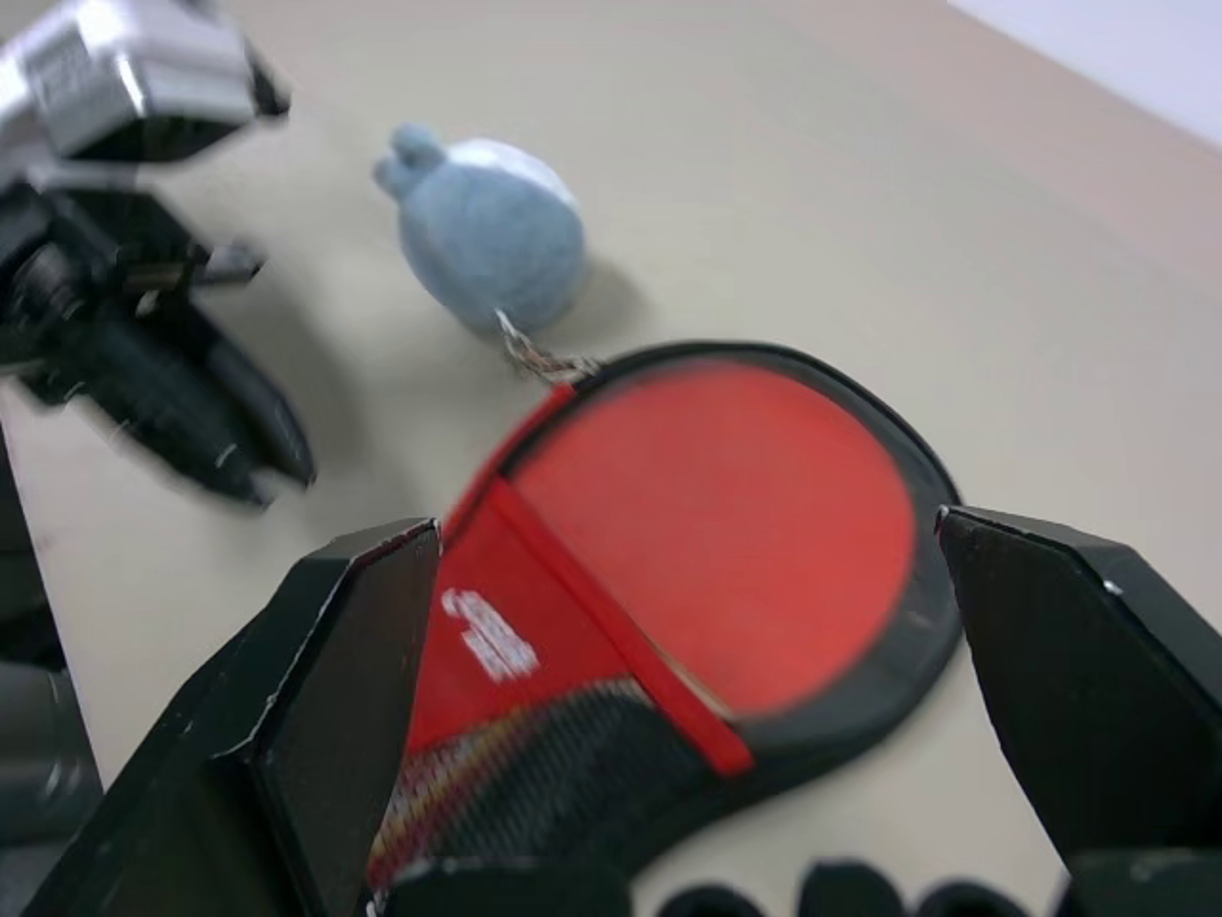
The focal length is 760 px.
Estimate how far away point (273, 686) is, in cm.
6.2
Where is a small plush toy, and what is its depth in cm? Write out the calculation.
Position in the image: (489, 224)
Opposite edges: (458, 145), (529, 330)
Size in the image = sqrt((529 - 458)^2 + (330 - 145)^2) = 198 px
Physical size: about 7.6 cm
Depth = focal length * physical size / size in the image = 760 * 7.6 / 198 = 29.2 cm
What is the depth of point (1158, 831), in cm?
6.3
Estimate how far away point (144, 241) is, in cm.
20.8
